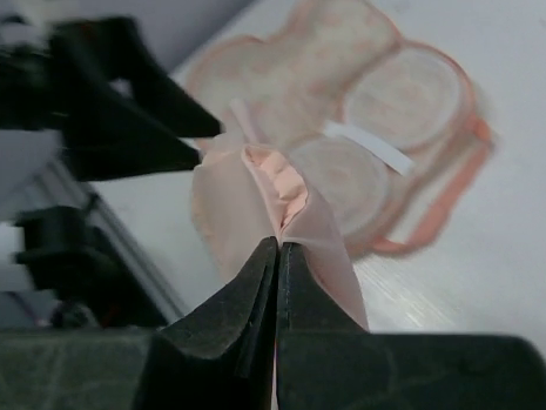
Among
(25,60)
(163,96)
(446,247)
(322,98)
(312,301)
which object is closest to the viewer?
(312,301)

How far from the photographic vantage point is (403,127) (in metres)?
0.562

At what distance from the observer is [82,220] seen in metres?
0.556

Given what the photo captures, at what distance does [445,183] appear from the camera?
1.687 feet

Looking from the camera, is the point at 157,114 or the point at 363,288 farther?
the point at 363,288

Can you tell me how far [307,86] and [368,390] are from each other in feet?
1.996

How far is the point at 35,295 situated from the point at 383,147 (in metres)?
0.509

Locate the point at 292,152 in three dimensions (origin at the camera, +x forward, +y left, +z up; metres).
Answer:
(0.592, -0.026, 0.068)

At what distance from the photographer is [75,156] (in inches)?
12.47

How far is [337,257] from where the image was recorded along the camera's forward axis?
0.538ft

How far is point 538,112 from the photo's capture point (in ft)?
1.694

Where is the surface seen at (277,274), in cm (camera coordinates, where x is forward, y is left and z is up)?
(11.3, -0.1, -1.7)

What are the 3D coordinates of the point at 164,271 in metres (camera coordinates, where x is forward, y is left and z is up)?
(0.595, 0.136, -0.084)

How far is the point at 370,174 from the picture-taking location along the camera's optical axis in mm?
540

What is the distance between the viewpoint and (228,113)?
635mm

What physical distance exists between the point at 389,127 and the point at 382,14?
179mm

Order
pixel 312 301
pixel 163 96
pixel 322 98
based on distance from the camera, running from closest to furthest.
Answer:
pixel 312 301 < pixel 163 96 < pixel 322 98

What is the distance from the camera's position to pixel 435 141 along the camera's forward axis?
20.84 inches

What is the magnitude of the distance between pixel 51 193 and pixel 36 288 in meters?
0.271

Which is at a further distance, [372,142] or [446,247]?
[372,142]

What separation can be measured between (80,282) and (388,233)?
1.148 feet

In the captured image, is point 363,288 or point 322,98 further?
point 322,98

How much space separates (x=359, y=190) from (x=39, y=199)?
0.510 m
